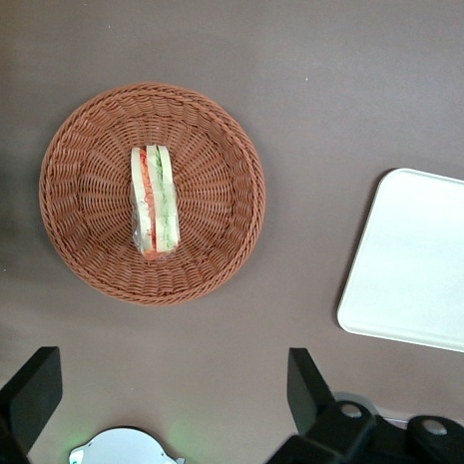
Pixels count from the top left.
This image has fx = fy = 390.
(1) Forward gap along the gripper's pointing direction between gripper tips and the sandwich in cm?
Solution: approx. 31.2 cm
(2) left or right of the jaws: the sandwich
Solution: left
(3) Would moving the gripper 25 cm in its pointing direction leave it still before the round reddish-brown basket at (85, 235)? True or false?
Solution: true
(4) Which way, and how far, should the hand shift sideways to be centered on the round reddish-brown basket in cm?
Solution: 15.9 cm left
